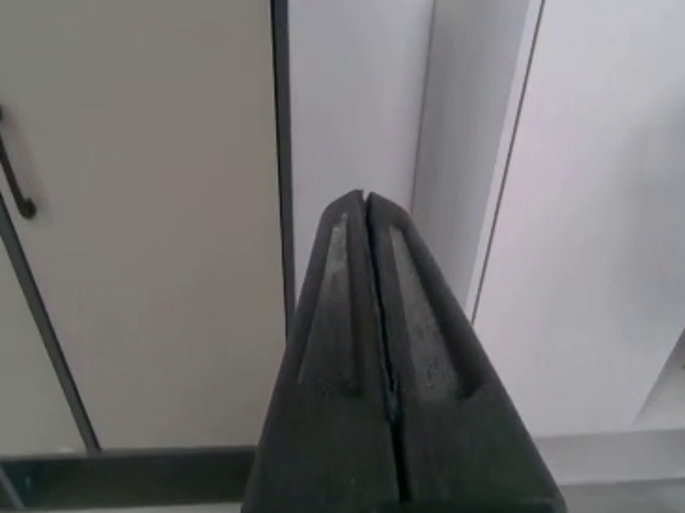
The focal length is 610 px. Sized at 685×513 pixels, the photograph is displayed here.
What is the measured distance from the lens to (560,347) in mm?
651

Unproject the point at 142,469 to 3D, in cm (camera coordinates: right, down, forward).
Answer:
(-25.8, 27.3, 77.3)

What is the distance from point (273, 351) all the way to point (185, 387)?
0.336 feet

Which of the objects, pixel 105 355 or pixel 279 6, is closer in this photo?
pixel 279 6

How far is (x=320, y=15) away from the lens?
2.100 ft

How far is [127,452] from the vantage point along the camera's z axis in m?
0.685

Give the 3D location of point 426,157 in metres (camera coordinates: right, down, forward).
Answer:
(0.095, -0.114, 0.705)

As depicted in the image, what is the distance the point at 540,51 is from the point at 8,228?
1.378 ft

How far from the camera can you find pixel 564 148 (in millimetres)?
483

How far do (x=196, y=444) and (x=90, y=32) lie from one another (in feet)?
1.548

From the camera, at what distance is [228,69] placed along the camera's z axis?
1.322ft

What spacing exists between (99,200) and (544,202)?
359mm

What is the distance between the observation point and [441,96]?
63.0cm

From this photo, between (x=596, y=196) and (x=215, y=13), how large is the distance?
13.50 inches

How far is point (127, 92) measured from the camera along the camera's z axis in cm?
40.6

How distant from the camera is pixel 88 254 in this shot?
493mm

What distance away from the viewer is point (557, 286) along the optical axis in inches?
23.08

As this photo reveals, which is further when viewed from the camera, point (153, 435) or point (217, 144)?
point (153, 435)

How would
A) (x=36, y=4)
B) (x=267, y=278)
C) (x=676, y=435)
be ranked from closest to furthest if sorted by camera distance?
(x=36, y=4), (x=267, y=278), (x=676, y=435)

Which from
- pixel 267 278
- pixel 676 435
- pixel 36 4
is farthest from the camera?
pixel 676 435

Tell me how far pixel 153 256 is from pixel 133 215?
0.145 ft

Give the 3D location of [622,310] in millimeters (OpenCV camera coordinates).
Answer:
(279, 54, 624)

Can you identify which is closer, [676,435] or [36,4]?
[36,4]
